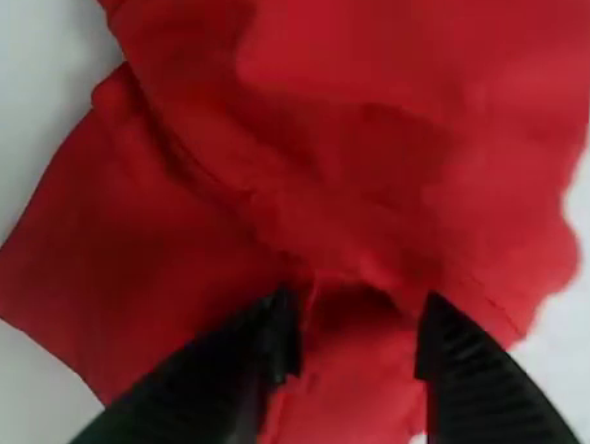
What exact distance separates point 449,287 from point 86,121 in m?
0.100

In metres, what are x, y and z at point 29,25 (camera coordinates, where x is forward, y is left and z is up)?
(0.153, 0.067, 0.049)

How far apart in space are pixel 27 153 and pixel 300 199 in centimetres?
7.2

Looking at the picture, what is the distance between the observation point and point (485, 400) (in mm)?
93

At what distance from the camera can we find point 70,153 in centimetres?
15.1

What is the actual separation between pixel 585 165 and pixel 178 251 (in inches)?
4.36

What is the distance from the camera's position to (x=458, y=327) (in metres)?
0.116

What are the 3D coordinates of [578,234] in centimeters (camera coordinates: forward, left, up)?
(15.8, -7.9, -0.3)

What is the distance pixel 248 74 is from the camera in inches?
5.22

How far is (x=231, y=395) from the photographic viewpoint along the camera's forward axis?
10.1cm

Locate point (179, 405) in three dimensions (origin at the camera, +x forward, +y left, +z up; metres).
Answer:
(0.098, 0.019, -0.030)

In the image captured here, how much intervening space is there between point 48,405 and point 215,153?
0.086 meters

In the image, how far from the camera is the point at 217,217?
0.474 ft

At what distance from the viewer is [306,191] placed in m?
0.142

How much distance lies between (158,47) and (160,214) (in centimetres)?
3.9

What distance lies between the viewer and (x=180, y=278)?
0.142m

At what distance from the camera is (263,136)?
0.461ft

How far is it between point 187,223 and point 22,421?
0.247 feet
